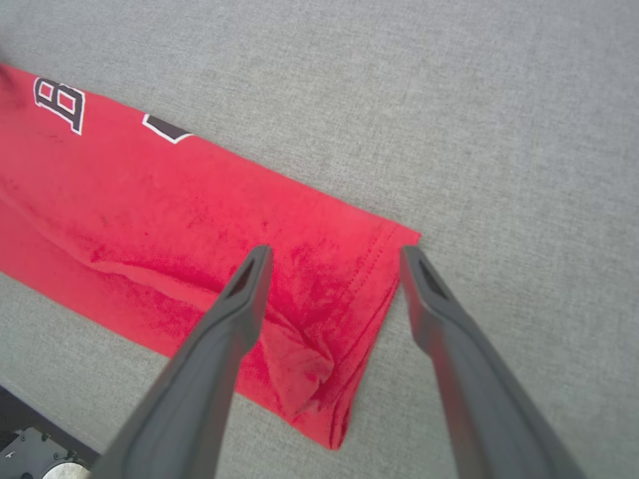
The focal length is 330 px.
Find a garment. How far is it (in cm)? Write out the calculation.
Position in the image: (119, 213)
Edges: (87, 316), (176, 127)
Size in pixels = √((176 - 87)² + (316 - 127)²) = 209 px
Actual size ≈ 12.9 cm
Depth = focal length × actual size / size in pixels = 330 × 12.9 / 209 = 20.4 cm
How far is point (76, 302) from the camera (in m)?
0.197
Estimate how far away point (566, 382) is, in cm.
14.8
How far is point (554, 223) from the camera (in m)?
0.168
